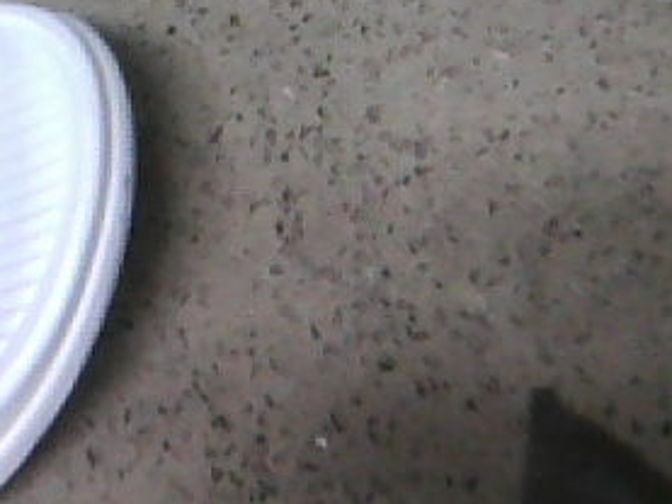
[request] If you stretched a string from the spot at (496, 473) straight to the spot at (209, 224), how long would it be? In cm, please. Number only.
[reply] 7.1
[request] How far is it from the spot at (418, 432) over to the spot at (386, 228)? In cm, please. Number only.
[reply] 3.9
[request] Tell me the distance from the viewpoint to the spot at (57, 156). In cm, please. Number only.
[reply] 20.8
